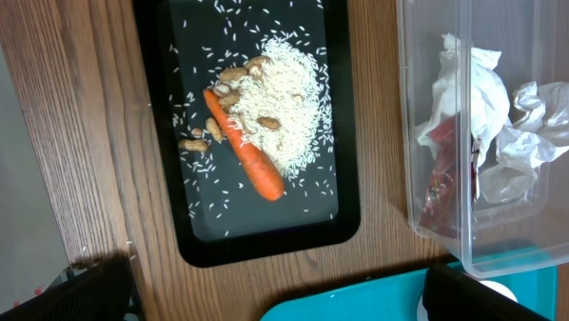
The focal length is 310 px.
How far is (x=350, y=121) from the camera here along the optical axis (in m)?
0.341

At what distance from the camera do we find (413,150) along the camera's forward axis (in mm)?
353

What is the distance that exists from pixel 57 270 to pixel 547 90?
54.4 cm

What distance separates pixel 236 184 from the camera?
328 mm

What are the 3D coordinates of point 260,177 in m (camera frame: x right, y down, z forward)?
(-0.024, 0.017, 0.311)

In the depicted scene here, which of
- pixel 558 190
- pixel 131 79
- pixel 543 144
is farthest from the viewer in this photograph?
pixel 558 190

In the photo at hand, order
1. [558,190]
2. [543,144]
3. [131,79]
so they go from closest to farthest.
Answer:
[131,79] → [543,144] → [558,190]

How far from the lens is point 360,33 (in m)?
0.329

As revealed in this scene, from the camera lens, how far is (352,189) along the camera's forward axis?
0.355m

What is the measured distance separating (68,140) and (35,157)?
0.034 m

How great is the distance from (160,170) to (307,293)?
22.4 cm

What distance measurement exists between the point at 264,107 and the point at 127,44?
14.0 cm

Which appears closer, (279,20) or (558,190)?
(279,20)

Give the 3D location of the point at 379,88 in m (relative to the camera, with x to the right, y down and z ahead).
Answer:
(0.105, -0.080, 0.344)

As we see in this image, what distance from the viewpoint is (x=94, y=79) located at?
0.942 ft

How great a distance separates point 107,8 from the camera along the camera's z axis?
0.917ft

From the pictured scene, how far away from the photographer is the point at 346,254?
37.1 centimetres

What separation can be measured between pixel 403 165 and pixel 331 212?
0.102m

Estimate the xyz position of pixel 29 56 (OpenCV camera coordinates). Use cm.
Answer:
(-23.0, -9.4, 27.4)

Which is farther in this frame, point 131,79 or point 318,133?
point 318,133

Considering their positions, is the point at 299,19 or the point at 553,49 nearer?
the point at 299,19

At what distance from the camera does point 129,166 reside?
306 millimetres

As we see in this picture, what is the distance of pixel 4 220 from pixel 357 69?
1.265ft
